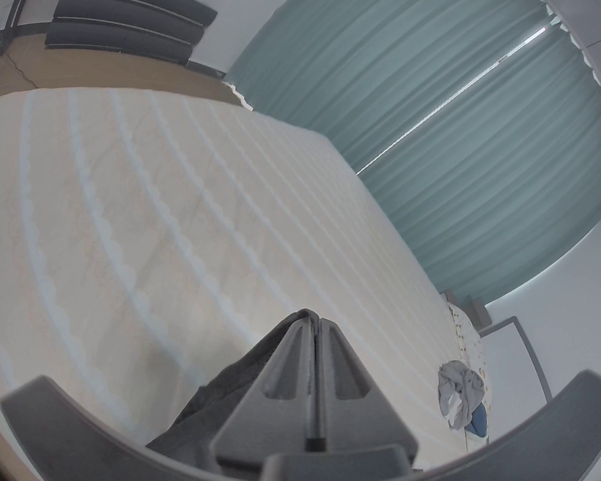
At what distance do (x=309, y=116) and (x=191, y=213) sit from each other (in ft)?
5.052

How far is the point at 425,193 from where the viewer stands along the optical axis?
127.5cm

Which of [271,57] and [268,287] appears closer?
[268,287]

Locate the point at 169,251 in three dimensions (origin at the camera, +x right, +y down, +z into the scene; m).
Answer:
(-0.151, 0.015, 0.205)

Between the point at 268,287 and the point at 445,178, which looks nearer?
the point at 268,287

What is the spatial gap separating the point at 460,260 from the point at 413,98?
135.1 cm

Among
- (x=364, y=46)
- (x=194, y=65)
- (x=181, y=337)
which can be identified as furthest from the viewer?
(x=194, y=65)

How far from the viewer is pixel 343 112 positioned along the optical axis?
4.250ft

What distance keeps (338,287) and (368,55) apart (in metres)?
1.651

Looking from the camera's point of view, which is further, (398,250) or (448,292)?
(448,292)

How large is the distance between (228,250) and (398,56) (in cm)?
169.2

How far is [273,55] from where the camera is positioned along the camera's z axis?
1316mm

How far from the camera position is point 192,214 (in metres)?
0.249

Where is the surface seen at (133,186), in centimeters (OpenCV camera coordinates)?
(-21.4, -6.4, 20.1)

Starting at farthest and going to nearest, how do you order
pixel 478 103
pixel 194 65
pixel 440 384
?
1. pixel 194 65
2. pixel 478 103
3. pixel 440 384

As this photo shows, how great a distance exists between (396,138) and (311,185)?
3.540 ft

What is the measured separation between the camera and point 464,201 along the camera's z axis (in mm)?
1172

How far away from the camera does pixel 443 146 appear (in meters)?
1.088

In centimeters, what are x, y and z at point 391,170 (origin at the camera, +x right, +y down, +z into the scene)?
(67.3, -51.7, 131.3)

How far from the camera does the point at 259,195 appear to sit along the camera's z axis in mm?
377

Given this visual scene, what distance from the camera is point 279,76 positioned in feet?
4.566

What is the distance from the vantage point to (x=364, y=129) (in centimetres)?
128.2

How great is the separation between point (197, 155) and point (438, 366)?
0.960m
